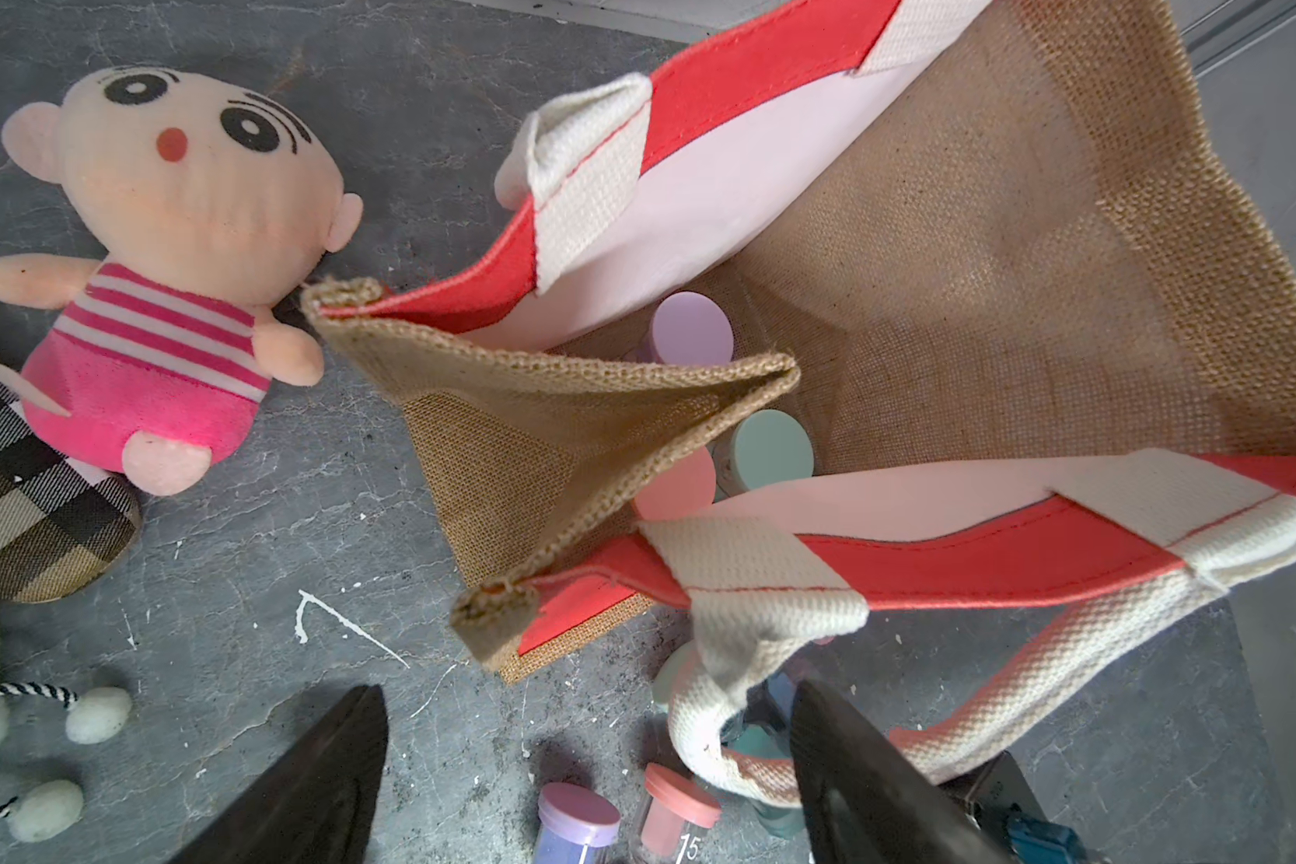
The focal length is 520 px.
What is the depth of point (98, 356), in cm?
21.5
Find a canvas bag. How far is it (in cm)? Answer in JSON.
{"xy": [972, 228], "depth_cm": 21.1}
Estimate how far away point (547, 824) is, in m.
0.26
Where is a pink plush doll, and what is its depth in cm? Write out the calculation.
Position in the image: (194, 173)
Edges: (108, 469), (204, 77)
Size in pixels = sqrt((204 - 108)^2 + (469 - 77)^2) = 404 px
Real size ≈ 16.7 cm
Distance from the camera = focal length * real size / size in pixels = 520 * 16.7 / 404 = 21.5 cm
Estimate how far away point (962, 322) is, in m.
0.23
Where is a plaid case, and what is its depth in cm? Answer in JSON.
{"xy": [28, 519], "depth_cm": 22.6}
